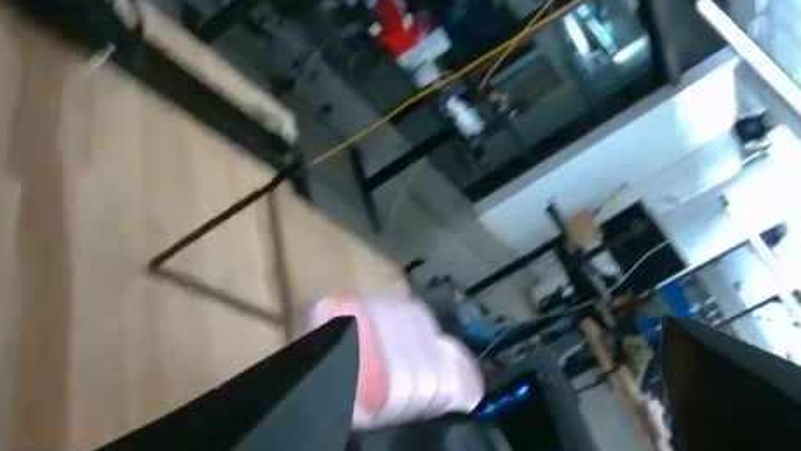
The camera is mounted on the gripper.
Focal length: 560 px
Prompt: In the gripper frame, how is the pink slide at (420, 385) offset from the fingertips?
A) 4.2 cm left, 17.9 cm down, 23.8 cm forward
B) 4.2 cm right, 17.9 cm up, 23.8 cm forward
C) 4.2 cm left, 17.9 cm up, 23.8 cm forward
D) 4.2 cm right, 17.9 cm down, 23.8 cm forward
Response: A) 4.2 cm left, 17.9 cm down, 23.8 cm forward

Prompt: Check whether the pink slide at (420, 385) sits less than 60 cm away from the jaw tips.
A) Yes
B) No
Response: A) Yes

